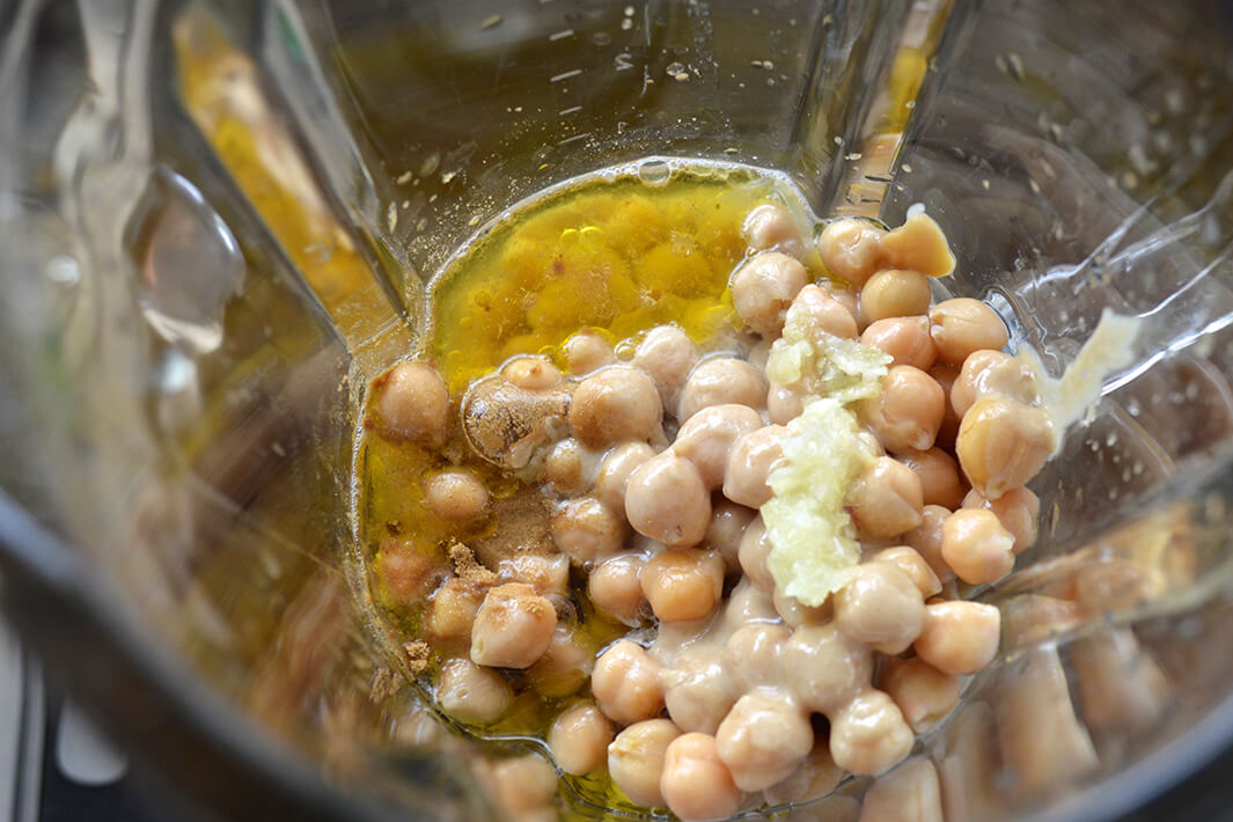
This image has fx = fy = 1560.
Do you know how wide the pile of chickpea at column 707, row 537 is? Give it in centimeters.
8.2cm
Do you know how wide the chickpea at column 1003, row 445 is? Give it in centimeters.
1.1cm
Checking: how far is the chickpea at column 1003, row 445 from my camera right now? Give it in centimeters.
18.3cm
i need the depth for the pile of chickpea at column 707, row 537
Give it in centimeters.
19.7cm
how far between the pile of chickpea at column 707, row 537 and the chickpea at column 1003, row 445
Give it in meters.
0.039m
